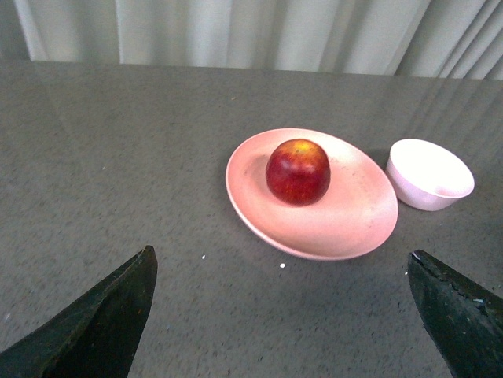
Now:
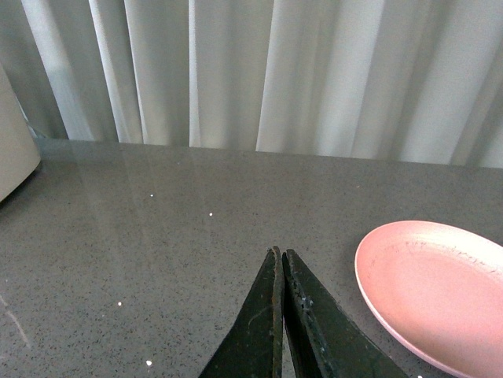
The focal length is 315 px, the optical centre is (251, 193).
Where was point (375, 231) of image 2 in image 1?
[246, 142]
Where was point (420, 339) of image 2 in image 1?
[284, 235]
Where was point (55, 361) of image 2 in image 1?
out of view
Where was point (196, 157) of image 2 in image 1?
[43, 74]
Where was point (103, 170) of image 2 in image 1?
out of view
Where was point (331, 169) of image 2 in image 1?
[206, 81]
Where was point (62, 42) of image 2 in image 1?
out of view
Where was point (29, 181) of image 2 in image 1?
out of view
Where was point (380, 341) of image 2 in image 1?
[250, 243]
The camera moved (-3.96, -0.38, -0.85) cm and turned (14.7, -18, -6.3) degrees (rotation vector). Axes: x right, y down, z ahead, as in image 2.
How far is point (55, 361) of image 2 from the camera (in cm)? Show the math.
Same point in image 1: out of view, so can't triangulate
Estimated depth ≈ 30.2 cm
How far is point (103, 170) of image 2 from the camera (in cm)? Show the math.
Same point in image 1: out of view, so can't triangulate
Estimated depth ≈ 64.6 cm
